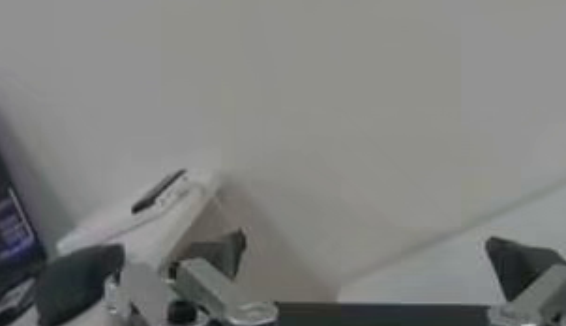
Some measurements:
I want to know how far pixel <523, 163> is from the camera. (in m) 0.692 m.
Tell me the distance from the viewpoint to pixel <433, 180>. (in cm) 72.2 cm.
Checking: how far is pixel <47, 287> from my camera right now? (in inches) 22.0 in.
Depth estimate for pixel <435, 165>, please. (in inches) 28.2 in.
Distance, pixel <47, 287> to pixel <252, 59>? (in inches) 12.6 in.
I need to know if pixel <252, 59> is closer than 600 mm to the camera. No.
